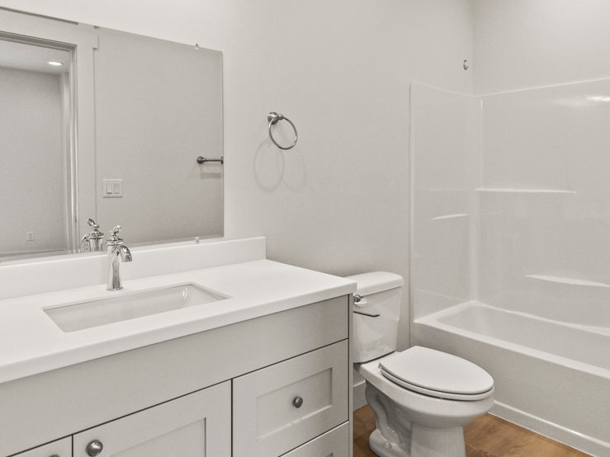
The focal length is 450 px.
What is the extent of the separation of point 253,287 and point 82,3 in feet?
3.41

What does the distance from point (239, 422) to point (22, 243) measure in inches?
33.0

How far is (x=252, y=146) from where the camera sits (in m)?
1.89

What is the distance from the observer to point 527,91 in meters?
2.67

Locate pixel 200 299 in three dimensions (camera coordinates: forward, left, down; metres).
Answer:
(1.48, 0.33, 0.23)

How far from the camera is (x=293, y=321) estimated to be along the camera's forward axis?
1313 millimetres

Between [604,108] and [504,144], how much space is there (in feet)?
1.89

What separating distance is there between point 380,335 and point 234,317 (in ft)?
3.67

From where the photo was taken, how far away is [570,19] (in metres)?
2.51

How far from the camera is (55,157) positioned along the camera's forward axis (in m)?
1.45

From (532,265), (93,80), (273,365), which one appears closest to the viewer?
(273,365)

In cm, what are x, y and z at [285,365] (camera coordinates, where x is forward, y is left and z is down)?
(130, 5, 39)

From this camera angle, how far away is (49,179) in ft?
4.72

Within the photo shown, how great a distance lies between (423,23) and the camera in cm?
259

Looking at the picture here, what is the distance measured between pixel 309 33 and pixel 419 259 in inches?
52.9

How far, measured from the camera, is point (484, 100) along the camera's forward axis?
2906 mm

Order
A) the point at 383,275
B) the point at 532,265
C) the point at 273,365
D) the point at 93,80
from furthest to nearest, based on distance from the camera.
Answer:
the point at 532,265, the point at 383,275, the point at 93,80, the point at 273,365

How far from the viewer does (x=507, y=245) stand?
9.13 ft

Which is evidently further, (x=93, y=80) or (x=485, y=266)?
(x=485, y=266)

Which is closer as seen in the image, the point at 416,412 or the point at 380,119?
the point at 416,412

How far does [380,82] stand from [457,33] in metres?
0.86

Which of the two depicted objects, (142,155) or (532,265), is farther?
(532,265)

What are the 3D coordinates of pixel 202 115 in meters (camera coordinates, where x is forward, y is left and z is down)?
(1.74, 0.38, -0.43)
